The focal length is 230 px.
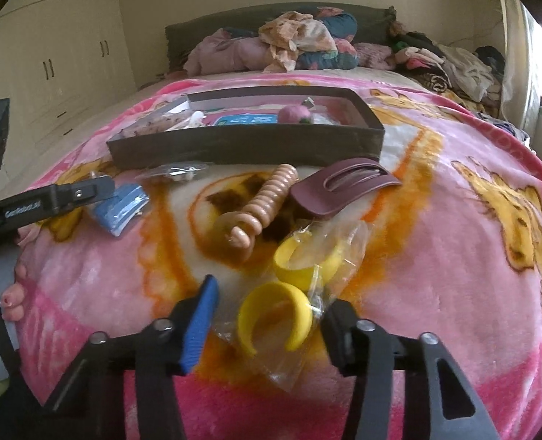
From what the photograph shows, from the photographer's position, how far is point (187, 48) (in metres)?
1.619

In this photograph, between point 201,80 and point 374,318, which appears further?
point 201,80

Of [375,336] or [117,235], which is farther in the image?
[117,235]

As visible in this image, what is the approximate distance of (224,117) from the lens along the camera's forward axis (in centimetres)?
31.6

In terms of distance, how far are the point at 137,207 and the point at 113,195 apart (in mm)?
24

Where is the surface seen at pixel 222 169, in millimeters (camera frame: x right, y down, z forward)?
(-44, -45, 197)

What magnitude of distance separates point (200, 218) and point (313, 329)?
0.101 meters

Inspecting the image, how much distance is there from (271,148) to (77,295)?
0.196 m

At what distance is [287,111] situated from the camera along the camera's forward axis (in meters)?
0.232

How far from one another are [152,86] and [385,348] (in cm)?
192.1

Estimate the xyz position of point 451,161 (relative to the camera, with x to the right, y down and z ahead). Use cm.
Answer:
(19.9, -6.5, 18.6)

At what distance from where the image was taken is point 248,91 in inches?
14.06

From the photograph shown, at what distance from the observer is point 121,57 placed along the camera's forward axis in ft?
5.775

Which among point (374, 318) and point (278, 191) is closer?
point (374, 318)

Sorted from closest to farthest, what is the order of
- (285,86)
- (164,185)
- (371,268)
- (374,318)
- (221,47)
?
(374,318), (371,268), (164,185), (285,86), (221,47)

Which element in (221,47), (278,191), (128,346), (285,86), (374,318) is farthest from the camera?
(221,47)

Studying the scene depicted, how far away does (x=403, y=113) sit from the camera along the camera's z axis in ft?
1.057

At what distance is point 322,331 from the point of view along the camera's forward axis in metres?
0.085

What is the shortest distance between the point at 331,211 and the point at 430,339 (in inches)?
3.30

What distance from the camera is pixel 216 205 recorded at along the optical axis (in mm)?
157

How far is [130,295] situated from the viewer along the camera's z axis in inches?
4.39

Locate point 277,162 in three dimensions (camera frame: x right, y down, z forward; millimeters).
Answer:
(6, -51, 198)

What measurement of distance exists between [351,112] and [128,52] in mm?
3096
